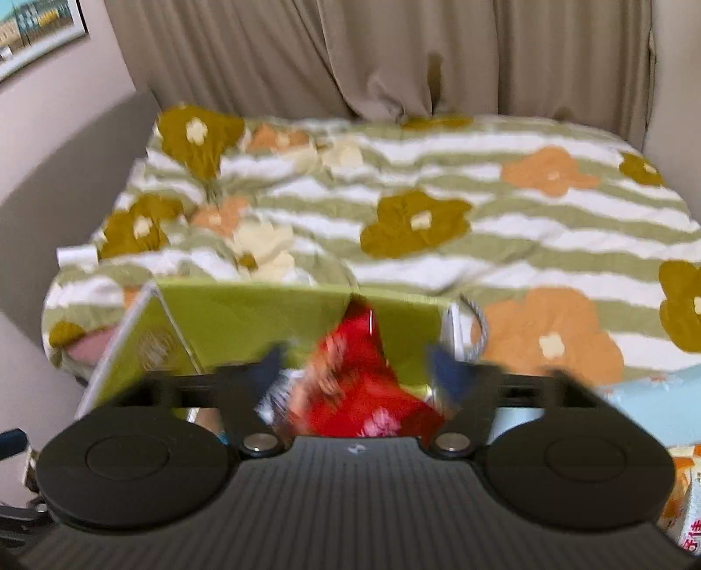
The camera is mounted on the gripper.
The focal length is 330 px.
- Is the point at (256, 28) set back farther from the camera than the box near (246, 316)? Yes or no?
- yes
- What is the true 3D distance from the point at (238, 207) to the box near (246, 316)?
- My estimate is 69.7cm.
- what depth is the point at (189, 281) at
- I'd say 24.1cm.
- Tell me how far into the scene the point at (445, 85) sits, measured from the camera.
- That's 96.6cm.
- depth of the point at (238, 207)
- 86.7cm or so.
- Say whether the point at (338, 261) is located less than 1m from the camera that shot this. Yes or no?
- yes
